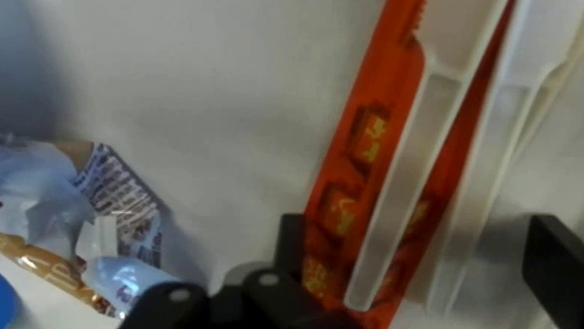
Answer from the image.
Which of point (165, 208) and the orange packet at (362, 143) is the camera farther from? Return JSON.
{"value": "point (165, 208)"}
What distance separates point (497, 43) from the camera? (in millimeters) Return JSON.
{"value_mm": 137}
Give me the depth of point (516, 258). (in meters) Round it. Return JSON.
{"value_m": 0.17}
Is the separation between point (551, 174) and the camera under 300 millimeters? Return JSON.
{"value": true}
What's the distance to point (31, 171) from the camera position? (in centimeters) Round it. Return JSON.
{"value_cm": 16}
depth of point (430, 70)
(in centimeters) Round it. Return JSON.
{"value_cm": 14}
